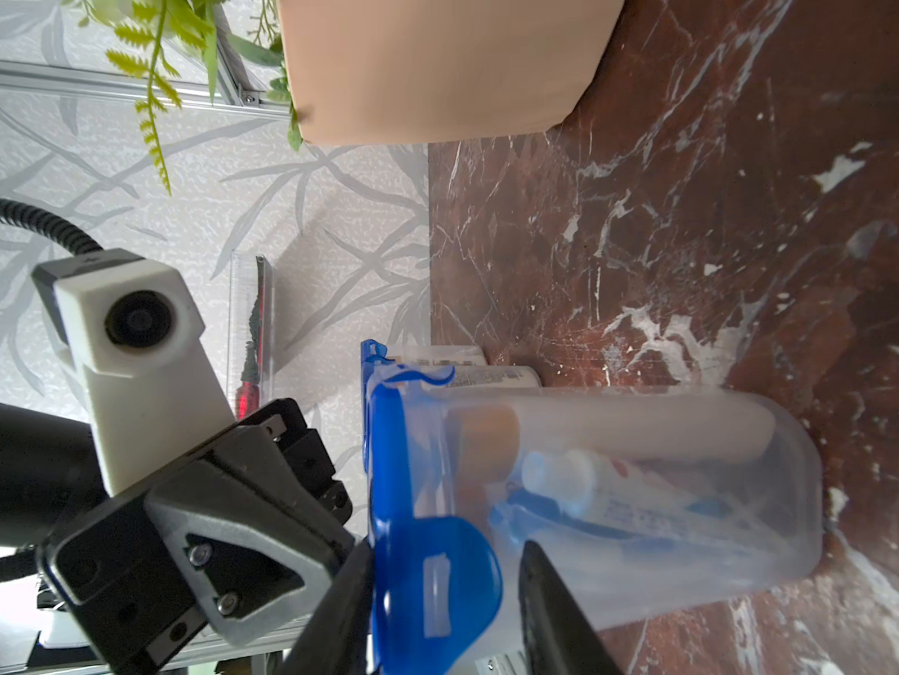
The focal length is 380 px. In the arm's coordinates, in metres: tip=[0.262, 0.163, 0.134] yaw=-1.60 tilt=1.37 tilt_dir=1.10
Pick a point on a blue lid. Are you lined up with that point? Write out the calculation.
Blue lid: at (435, 560)
Going straight down, the gripper lands at: (583, 538)
Error right in the picture ≈ 0.008 m, ignoring height (the point only appears left of the landing spot because of the viewpoint)
Error up in the picture ≈ 0.003 m
Picture right, in the arm's axes = (cos(yaw), sin(yaw)) = (cos(-1.60), sin(-1.60)) = (-0.029, -1.000)
Picture up, in the arm's axes = (-sin(yaw), cos(yaw)) = (1.000, -0.029)
Move = error right × picture right + error up × picture up = 0.008 × (-0.029, -1.000) + 0.003 × (1.000, -0.029) = (0.003, -0.008) m
Target = tip + move = (0.262, 0.163) + (0.003, -0.008) = (0.265, 0.155) m
Length of the move = √(0.003² + (-0.008)²) = 0.009 m
Lined up (within 0.02 m)? 0.009 < 0.02, so yes
